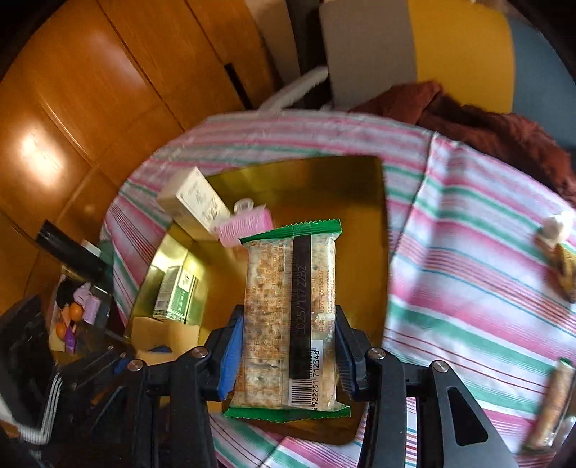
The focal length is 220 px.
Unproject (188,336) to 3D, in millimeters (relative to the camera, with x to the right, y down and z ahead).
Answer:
(-104, 89, 207)

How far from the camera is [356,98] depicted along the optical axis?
0.722 meters

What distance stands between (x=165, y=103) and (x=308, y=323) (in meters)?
1.024

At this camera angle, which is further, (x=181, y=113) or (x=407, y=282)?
(x=181, y=113)

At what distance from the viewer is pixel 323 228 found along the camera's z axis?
0.410 feet

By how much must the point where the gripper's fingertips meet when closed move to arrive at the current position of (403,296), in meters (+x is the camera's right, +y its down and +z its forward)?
(0.112, 0.007, 0.062)

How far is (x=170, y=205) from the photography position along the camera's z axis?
0.254m

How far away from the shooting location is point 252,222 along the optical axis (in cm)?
25.8

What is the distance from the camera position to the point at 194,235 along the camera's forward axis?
1.023 ft

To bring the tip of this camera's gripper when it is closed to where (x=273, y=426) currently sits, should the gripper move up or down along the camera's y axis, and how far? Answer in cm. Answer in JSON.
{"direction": "down", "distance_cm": 9.3}

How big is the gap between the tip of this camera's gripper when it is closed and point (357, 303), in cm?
9.8

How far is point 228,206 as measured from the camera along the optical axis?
0.335 metres

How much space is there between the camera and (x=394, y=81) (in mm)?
566

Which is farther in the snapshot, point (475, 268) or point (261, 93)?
point (261, 93)

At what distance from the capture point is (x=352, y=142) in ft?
1.066

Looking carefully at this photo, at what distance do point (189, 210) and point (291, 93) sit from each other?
24.33 inches

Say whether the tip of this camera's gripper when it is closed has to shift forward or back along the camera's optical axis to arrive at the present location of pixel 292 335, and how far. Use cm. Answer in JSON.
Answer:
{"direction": "back", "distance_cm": 3.0}

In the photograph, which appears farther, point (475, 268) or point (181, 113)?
point (181, 113)

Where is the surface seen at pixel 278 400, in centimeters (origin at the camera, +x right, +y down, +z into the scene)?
(-0.4, 6.8, 8.6)

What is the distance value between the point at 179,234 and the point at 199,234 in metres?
0.033

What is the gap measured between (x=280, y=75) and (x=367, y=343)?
152.2 cm

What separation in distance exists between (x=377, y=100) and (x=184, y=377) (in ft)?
1.902

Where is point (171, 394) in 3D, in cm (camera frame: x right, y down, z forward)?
(-3.6, 4.4, 5.2)

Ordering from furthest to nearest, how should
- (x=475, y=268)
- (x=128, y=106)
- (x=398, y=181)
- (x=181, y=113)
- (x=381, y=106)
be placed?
(x=181, y=113) > (x=128, y=106) > (x=381, y=106) > (x=398, y=181) > (x=475, y=268)

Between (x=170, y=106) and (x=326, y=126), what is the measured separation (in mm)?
768

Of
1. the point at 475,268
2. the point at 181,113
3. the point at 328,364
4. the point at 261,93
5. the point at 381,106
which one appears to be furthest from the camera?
the point at 261,93

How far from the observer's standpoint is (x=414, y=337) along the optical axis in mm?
165
